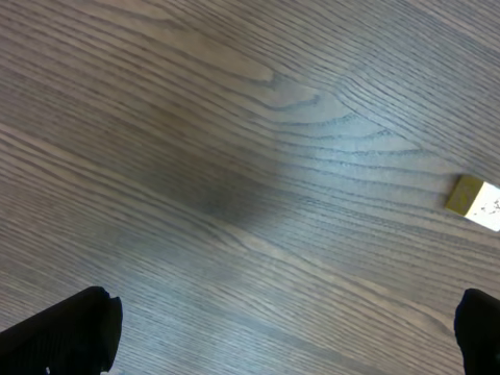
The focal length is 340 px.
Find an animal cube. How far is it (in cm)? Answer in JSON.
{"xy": [479, 201], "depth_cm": 25.1}
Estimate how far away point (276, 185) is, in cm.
27.1
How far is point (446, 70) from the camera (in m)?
0.262
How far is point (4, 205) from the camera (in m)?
0.262
